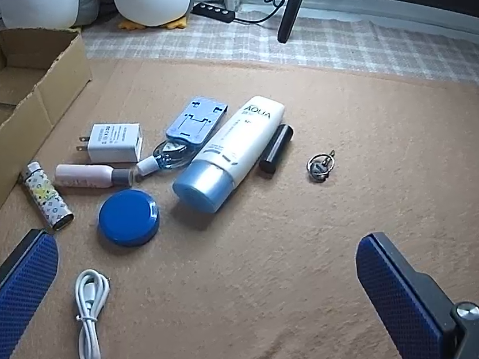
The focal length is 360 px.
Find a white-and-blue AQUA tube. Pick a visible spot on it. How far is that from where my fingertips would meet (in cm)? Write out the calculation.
Where the fingertips would meet: pixel (208, 228), depth ≈ 12.9 cm
White-and-blue AQUA tube: pixel (232, 154), depth ≈ 29.9 cm
Forward = object depth - fingertip depth = 29.9 - 12.9 = 17.0 cm
Right of the fingertips ≈ 2.1 cm
Down from the fingertips ≈ -1.7 cm
Total distance = √(forward² + right² + down²) = √(17.0² + 2.1² + (-1.7)²) = 17.2 cm
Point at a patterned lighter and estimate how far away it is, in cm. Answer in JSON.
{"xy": [45, 197], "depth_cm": 29.4}
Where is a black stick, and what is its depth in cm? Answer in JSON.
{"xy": [275, 149], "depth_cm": 31.9}
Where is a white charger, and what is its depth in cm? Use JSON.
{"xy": [114, 143], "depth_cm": 32.1}
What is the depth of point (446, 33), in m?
0.51
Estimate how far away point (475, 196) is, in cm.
27.9
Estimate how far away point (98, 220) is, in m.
0.29
